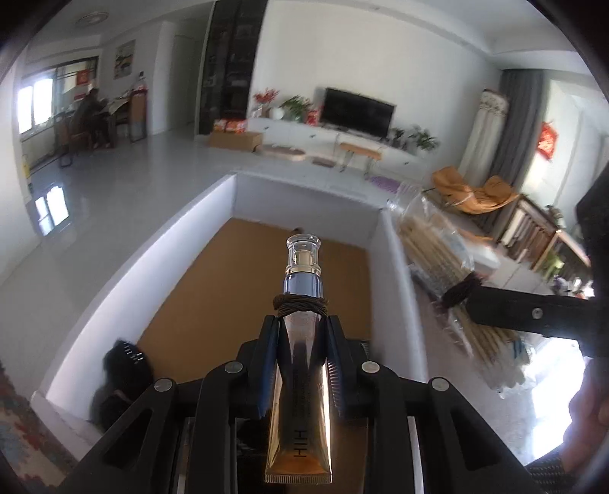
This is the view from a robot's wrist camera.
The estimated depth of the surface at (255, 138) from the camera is 2620 millimeters.
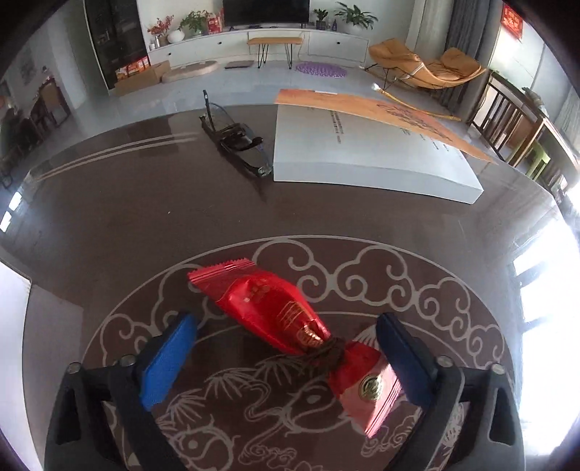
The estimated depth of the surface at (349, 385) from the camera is 82 millimeters.
